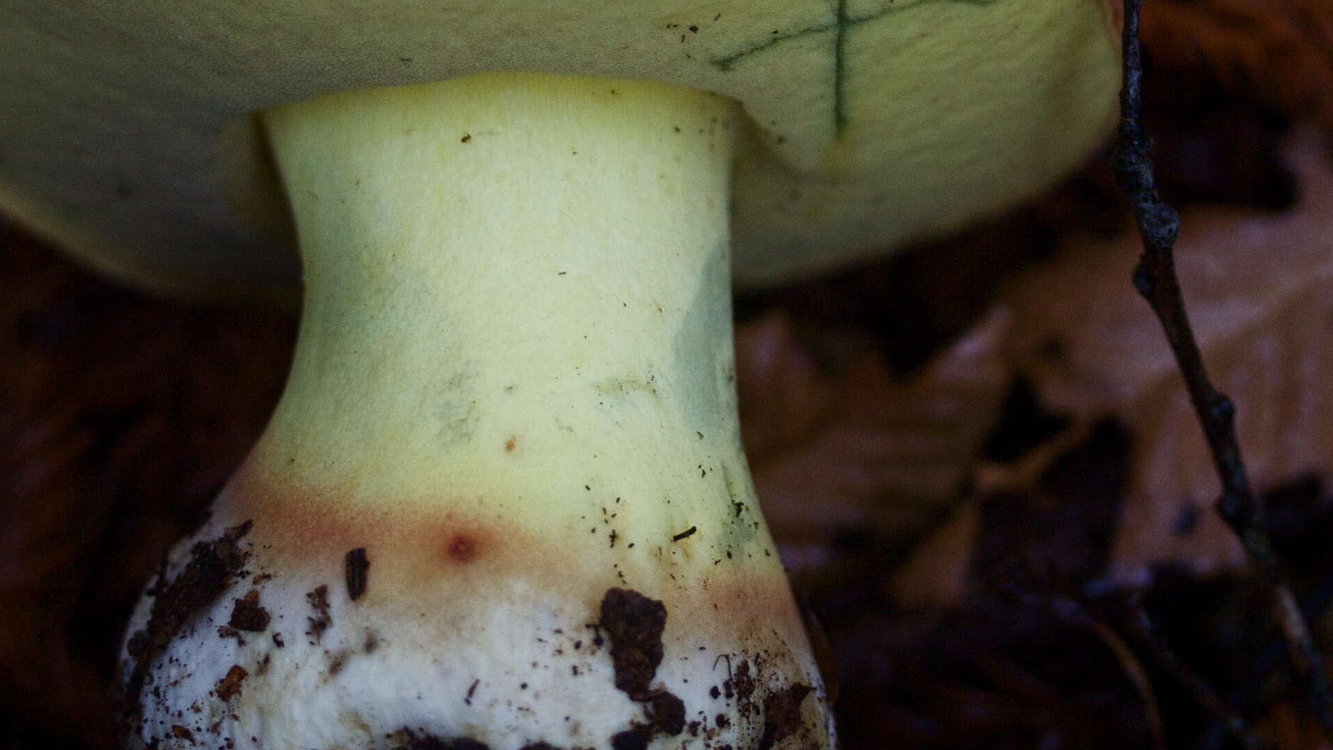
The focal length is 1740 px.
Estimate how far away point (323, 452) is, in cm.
17.3
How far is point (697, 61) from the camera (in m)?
0.171
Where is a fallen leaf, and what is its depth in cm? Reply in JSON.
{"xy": [864, 436], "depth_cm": 23.2}
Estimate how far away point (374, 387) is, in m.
0.173
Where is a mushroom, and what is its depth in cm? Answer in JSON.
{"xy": [489, 235], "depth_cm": 17.2}
